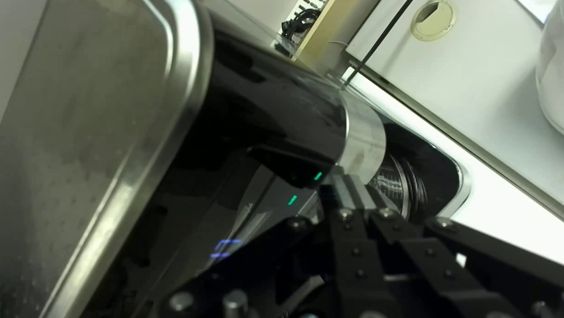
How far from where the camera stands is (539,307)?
0.096 m

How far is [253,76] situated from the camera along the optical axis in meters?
0.117

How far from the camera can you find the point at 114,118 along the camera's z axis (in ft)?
0.398

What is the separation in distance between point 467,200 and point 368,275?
33.7 cm

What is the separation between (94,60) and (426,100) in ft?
1.745

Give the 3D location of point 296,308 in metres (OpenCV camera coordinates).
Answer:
(0.005, 0.051, 0.115)

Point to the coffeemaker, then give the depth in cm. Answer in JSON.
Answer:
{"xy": [94, 110], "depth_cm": 13.5}

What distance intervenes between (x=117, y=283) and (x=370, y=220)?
3.99 inches

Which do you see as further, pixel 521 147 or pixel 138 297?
pixel 521 147

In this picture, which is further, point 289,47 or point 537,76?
point 289,47

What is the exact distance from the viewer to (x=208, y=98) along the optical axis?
0.103m

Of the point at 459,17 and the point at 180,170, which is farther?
the point at 459,17

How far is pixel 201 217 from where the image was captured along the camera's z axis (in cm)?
13.3

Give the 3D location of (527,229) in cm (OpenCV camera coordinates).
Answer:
(24.8, 7.1, 34.2)

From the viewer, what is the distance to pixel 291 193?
0.157m

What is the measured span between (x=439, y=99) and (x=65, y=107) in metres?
0.537

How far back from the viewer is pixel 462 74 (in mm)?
537

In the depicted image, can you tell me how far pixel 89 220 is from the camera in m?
0.120
